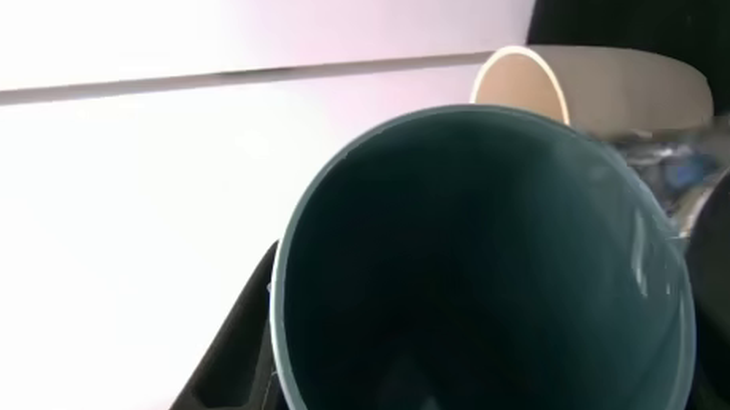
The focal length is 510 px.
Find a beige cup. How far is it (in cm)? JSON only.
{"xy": [611, 91], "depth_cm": 21.6}
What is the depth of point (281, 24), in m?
0.318
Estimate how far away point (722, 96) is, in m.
0.235
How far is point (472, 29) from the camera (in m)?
0.359
